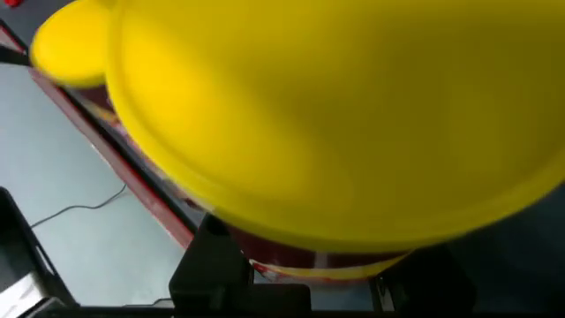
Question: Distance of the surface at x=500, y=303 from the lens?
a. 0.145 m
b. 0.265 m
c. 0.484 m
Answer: b

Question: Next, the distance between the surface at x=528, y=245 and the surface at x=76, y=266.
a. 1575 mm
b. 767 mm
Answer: a

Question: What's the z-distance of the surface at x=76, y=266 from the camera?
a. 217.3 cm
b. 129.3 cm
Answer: b

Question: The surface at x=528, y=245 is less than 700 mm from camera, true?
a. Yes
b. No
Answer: a

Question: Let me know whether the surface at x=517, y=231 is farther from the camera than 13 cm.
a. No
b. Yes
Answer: b

